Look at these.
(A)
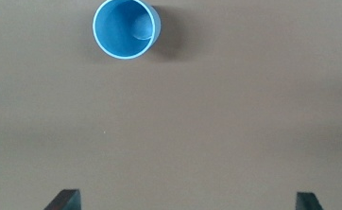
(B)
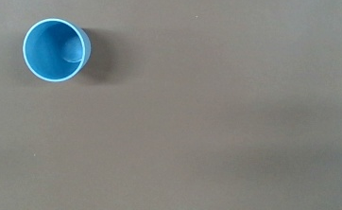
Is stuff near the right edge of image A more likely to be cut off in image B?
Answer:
no
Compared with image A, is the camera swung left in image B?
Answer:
no
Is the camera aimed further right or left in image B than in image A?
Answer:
right
